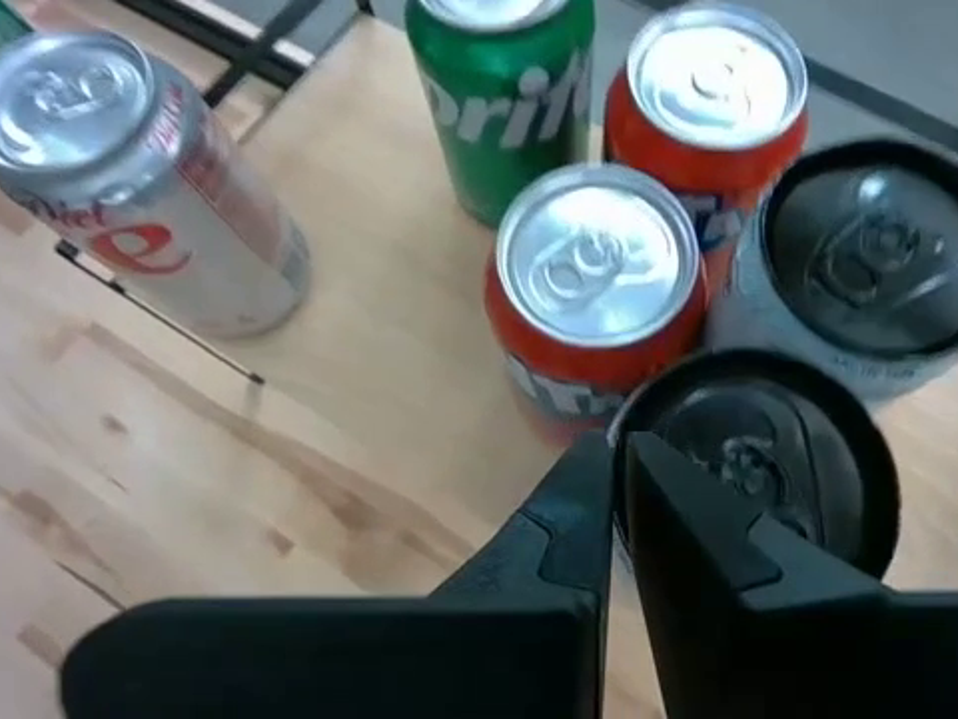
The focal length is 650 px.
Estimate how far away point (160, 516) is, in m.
0.412
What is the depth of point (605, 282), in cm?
17.1
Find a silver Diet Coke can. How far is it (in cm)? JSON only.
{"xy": [100, 138], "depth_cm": 18.7}
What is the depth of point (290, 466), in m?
0.423
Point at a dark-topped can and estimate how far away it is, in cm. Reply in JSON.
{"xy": [873, 278], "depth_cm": 13.3}
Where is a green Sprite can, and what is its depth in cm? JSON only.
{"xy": [499, 48], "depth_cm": 20.7}
